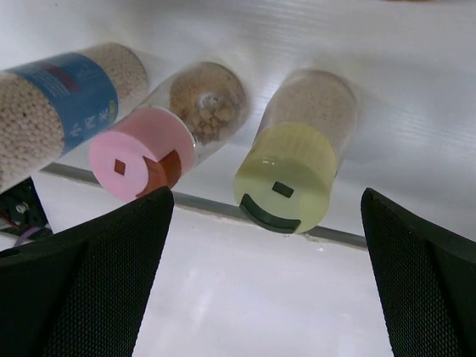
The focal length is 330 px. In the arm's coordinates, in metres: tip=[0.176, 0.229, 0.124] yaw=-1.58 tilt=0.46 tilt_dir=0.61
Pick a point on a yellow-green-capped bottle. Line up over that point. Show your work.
Yellow-green-capped bottle: at (284, 172)
Going straight down, the gripper lands at: (270, 186)
Offset right in the image ≈ 0.007 m
Offset up in the image ≈ 0.008 m
Image right, in the arm's axes = (cos(yaw), sin(yaw)) = (cos(-1.58), sin(-1.58)) = (-0.009, -1.000)
Image up, in the arm's axes = (-sin(yaw), cos(yaw)) = (1.000, -0.009)
Move = offset right · image right + offset up · image up = 0.007 · (-0.009, -1.000) + 0.008 · (1.000, -0.009) = (0.008, -0.007) m
New position = tip + move = (0.176, 0.229) + (0.008, -0.007) = (0.184, 0.222) m
Length of the move = √(0.008² + (-0.007)²) = 0.011 m
Lined up before moving (within 0.02 m)? 0.011 < 0.02, so yes
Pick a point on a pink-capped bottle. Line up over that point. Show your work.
Pink-capped bottle: at (140, 153)
Going straight down, the gripper lands at: (270, 186)
Offset right in the image ≈ -0.067 m
Offset up in the image ≈ 0.007 m
Image right, in the arm's axes = (cos(yaw), sin(yaw)) = (cos(-1.58), sin(-1.58)) = (-0.009, -1.000)
Image up, in the arm's axes = (-sin(yaw), cos(yaw)) = (1.000, -0.009)
Move = offset right · image right + offset up · image up = -0.067 · (-0.009, -1.000) + 0.007 · (1.000, -0.009) = (0.008, 0.067) m
New position = tip + move = (0.176, 0.229) + (0.008, 0.067) = (0.184, 0.296) m
Length of the move = √(0.008² + 0.067²) = 0.067 m
Lined up before moving (within 0.02 m)? 0.067 ≥ 0.02, so no
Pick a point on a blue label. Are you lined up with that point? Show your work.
Blue label: at (63, 107)
Going straight down, the gripper lands at: (270, 186)
Offset right in the image ≈ -0.134 m
Offset up in the image ≈ 0.018 m
Image right, in the arm's axes = (cos(yaw), sin(yaw)) = (cos(-1.58), sin(-1.58)) = (-0.009, -1.000)
Image up, in the arm's axes = (-sin(yaw), cos(yaw)) = (1.000, -0.009)
Move = offset right · image right + offset up · image up = -0.134 · (-0.009, -1.000) + 0.018 · (1.000, -0.009) = (0.019, 0.134) m
New position = tip + move = (0.176, 0.229) + (0.019, 0.134) = (0.195, 0.363) m
Length of the move = √(0.019² + 0.134²) = 0.135 m
Lined up (within 0.02 m)? 0.135 ≥ 0.02, so no
